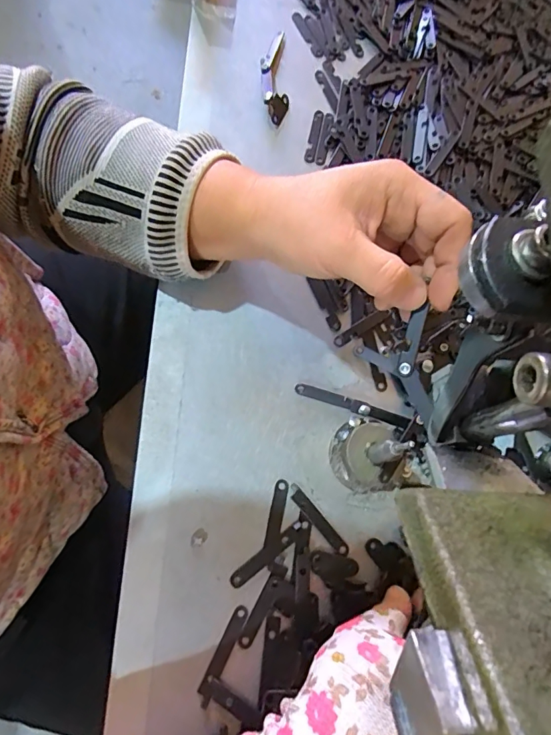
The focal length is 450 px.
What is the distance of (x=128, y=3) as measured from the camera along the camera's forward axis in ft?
4.458

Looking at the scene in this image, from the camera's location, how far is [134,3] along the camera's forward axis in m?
1.371

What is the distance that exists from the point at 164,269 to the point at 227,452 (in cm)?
12.6

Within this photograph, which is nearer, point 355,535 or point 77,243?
point 355,535

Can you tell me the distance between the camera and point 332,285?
0.335 m

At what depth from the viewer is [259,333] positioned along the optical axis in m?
0.321

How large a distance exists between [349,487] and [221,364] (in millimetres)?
119

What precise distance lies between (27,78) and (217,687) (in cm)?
39.7

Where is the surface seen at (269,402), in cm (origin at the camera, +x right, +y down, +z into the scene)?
(-0.4, 2.4, 30.9)

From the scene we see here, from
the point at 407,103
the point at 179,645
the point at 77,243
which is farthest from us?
the point at 407,103

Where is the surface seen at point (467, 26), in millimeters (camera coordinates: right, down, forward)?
(172, -306, 408)

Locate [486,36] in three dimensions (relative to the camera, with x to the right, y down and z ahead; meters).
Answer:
(0.190, -0.298, 0.409)

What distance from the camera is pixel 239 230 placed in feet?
0.848

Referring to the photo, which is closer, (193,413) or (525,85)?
(193,413)

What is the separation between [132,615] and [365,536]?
0.489 ft

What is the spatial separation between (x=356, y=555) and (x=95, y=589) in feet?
0.891

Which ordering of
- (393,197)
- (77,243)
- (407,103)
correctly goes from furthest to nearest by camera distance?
(407,103) > (77,243) > (393,197)

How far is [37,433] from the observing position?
0.292 meters

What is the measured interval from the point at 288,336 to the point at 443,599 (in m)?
0.233

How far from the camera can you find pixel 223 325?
0.321 m

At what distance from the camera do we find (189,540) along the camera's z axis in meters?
0.282

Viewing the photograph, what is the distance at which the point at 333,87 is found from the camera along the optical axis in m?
0.389
